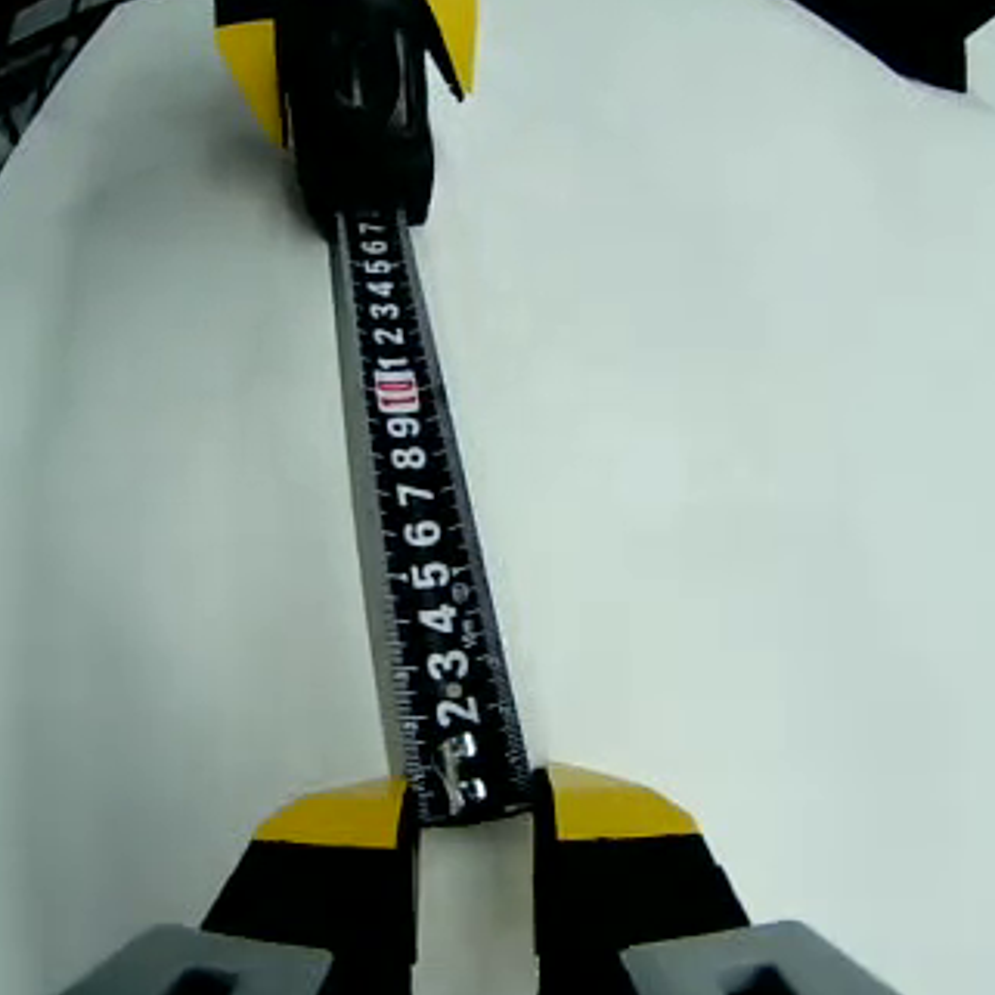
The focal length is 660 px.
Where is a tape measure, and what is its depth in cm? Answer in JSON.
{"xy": [441, 652], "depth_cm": 13.2}
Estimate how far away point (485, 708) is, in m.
0.13
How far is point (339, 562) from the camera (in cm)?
15.3
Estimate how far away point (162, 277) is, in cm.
20.9
